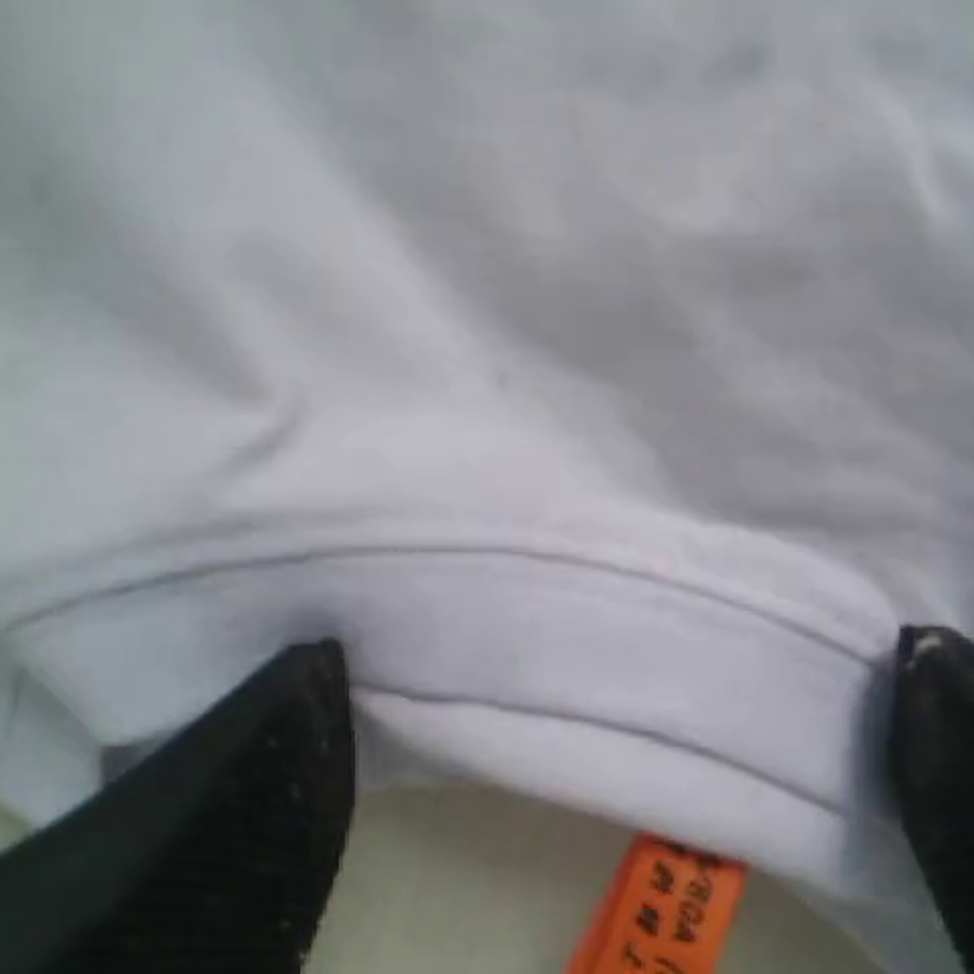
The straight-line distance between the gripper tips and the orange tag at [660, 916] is 0.027 m.
